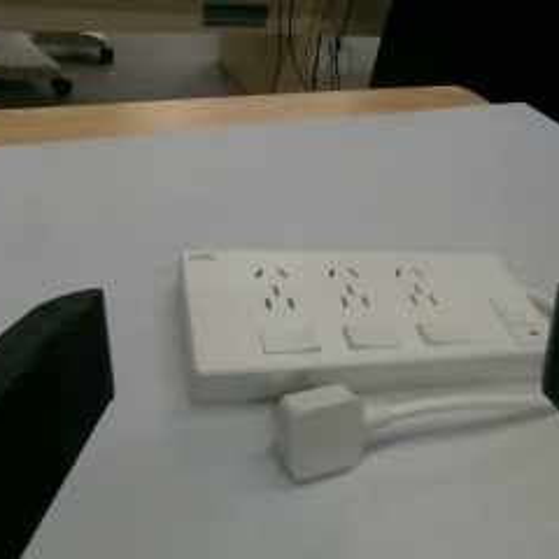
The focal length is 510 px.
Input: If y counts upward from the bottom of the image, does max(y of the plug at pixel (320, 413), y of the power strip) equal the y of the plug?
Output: no
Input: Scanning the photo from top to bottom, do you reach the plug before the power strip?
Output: no
